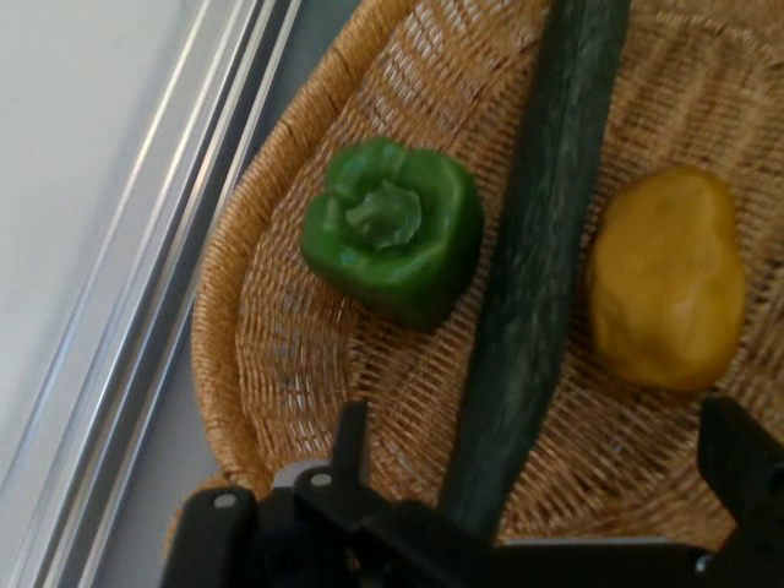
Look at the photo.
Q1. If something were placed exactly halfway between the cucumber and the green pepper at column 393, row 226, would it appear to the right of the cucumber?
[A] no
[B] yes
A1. [A] no

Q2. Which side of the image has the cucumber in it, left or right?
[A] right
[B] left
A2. [A] right

